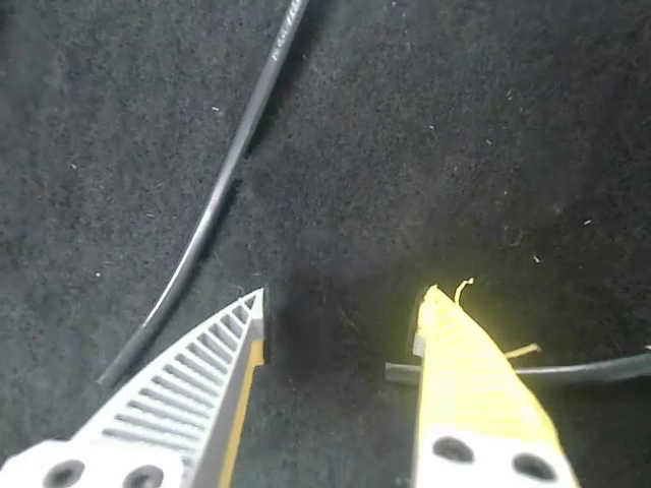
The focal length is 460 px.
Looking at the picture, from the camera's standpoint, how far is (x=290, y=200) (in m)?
0.14

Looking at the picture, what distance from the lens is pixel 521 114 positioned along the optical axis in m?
0.13

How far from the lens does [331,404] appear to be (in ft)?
0.46

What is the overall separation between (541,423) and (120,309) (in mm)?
125

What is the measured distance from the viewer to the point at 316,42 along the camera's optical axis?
13.8cm

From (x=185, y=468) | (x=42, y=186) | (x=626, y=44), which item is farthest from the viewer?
(x=42, y=186)

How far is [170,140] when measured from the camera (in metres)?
0.15

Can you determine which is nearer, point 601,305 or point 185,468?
point 185,468

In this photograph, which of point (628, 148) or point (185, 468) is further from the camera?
point (628, 148)

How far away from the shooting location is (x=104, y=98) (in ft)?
0.48

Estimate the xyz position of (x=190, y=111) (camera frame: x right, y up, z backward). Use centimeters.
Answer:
(-3.8, 3.9, -14.5)

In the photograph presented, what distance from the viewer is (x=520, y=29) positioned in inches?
5.15

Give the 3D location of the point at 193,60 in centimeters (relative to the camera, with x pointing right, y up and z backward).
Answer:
(-3.7, 5.4, -14.3)

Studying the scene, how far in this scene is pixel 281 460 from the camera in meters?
0.14

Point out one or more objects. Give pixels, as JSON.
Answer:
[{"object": "black cable", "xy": [218, 194]}]

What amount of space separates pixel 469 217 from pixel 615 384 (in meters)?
0.06

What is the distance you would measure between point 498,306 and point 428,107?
0.201 ft

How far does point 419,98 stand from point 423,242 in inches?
1.67
